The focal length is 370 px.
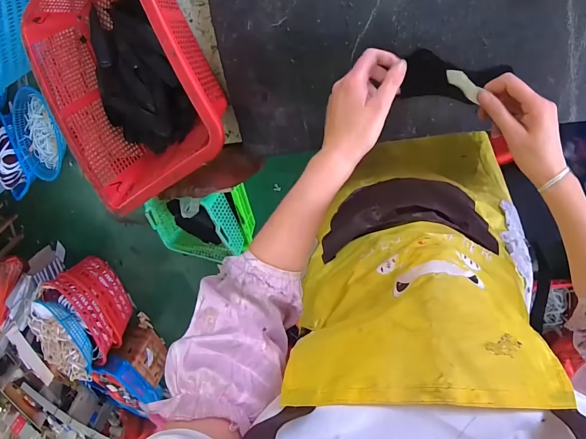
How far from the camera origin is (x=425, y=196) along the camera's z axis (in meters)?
0.440

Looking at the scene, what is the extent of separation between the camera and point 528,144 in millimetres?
296

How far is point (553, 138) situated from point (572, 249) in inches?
4.80

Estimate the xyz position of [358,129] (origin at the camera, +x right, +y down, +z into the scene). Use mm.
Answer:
(62, -87, 343)

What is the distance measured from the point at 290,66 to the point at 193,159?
0.561ft

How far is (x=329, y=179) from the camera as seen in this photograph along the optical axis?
1.167 ft

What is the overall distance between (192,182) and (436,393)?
1.760ft

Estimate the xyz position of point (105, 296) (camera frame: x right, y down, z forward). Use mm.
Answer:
(-1327, 555, 2256)

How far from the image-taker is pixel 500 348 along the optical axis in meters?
0.198

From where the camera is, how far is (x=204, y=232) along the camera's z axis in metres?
1.467

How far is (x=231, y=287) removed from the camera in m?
0.336

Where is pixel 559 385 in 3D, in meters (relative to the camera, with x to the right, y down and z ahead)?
(0.158, 0.117, 0.172)

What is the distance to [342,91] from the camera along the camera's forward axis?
35.4 cm

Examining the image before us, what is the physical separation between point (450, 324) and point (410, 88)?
1.017 ft

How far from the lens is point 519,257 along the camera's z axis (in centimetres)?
43.5

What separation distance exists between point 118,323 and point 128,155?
2.182m

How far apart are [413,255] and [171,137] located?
0.413m

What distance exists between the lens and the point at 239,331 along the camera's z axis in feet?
0.993
